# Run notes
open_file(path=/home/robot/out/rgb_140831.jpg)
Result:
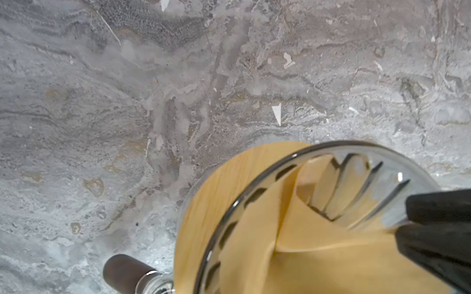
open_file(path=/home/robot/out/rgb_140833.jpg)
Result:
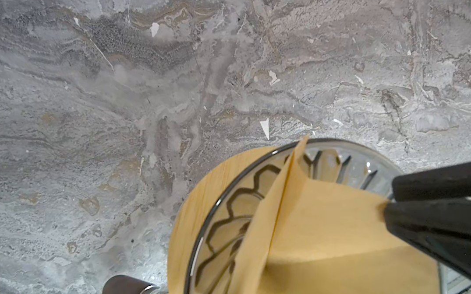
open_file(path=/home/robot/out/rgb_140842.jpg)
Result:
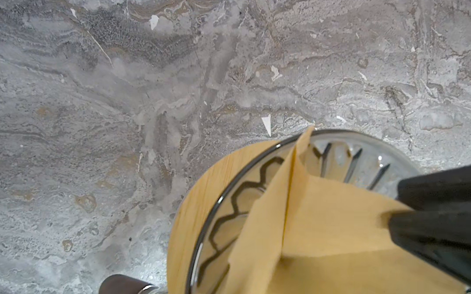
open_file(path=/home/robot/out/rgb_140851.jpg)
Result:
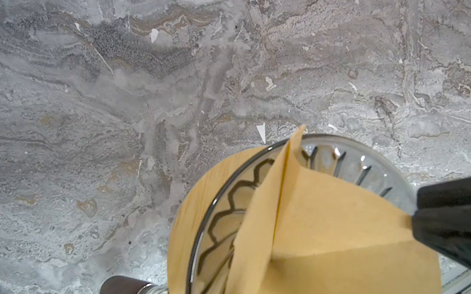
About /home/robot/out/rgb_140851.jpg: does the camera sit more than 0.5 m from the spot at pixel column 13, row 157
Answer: No
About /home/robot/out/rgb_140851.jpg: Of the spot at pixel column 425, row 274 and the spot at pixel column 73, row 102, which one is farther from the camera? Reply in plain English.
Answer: It's the spot at pixel column 73, row 102.
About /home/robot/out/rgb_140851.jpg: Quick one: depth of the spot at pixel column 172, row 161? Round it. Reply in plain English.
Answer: About 0.28 m from the camera.
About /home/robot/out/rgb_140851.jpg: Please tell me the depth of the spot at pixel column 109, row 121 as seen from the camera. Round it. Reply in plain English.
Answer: 0.27 m from the camera.
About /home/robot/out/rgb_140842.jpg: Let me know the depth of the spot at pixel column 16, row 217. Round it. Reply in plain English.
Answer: Estimated at 0.24 m.
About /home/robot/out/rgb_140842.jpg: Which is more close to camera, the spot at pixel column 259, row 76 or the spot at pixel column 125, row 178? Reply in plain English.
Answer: The spot at pixel column 125, row 178 is closer.
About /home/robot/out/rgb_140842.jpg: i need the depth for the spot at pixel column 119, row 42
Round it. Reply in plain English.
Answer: The spot at pixel column 119, row 42 sits about 0.27 m away.
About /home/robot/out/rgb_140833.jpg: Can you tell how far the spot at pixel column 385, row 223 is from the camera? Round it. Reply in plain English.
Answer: The spot at pixel column 385, row 223 sits about 0.11 m away.
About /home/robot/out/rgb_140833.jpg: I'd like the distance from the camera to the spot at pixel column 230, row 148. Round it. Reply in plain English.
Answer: I'd say 0.29 m.
